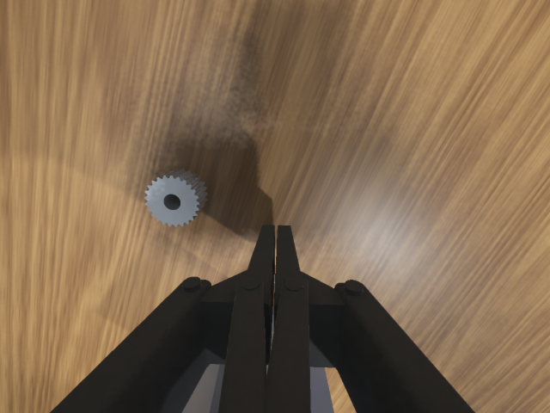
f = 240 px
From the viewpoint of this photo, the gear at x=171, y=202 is 10 centimeters away.
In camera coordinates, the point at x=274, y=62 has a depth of 9 centimeters.
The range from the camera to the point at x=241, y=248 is 12 centimeters.
